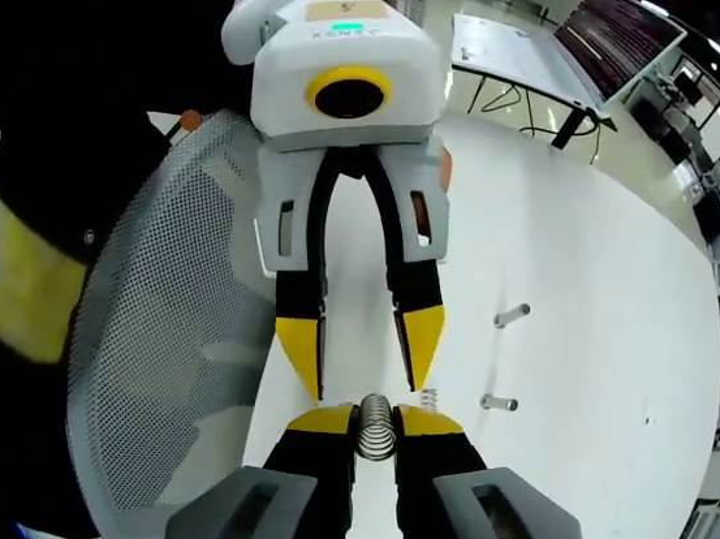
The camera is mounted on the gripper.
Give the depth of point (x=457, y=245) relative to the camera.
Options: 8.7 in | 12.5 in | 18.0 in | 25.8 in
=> 12.5 in
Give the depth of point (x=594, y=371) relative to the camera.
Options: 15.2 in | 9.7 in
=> 9.7 in
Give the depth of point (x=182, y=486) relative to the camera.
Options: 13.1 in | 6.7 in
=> 6.7 in
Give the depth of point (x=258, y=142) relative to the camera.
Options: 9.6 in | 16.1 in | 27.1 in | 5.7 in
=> 9.6 in
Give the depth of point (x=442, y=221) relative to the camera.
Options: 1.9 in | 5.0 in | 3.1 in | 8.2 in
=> 5.0 in
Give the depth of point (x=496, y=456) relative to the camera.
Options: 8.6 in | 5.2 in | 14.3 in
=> 8.6 in
